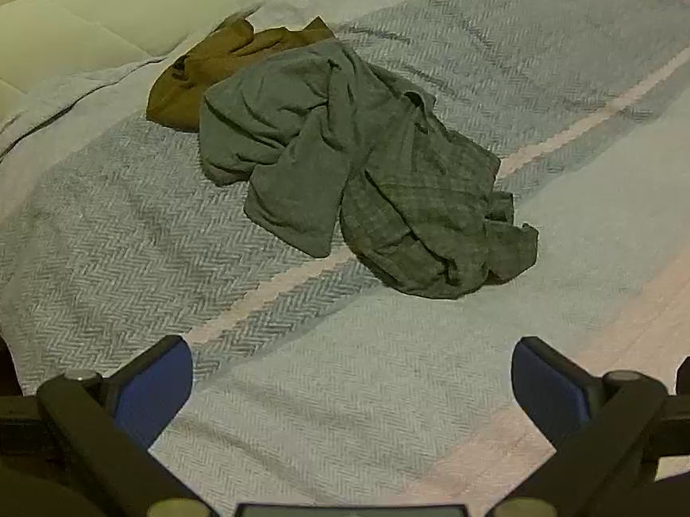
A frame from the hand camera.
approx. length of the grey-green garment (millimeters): 442
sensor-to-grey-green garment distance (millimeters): 691
